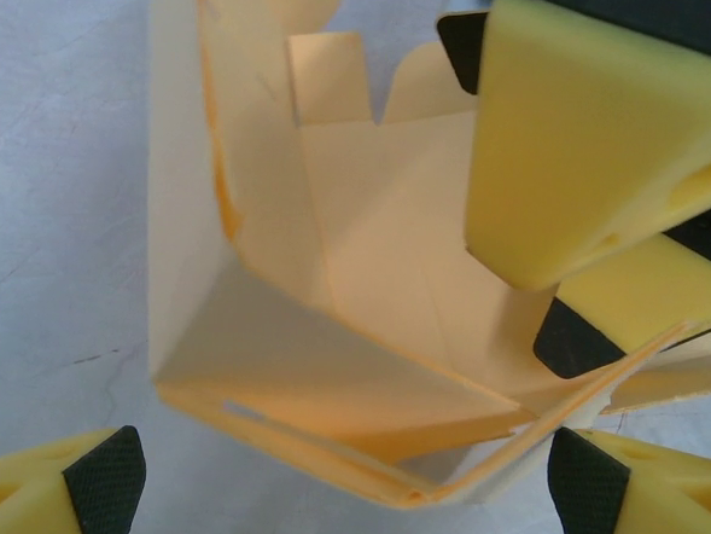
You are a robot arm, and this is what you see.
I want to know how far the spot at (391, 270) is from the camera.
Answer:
About 19.4 cm
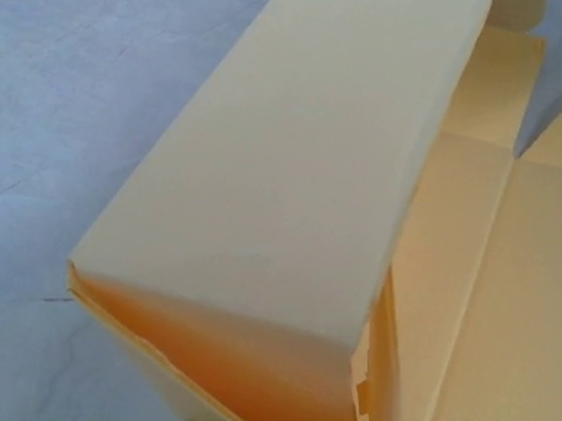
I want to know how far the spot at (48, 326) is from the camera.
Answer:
About 17.8 cm
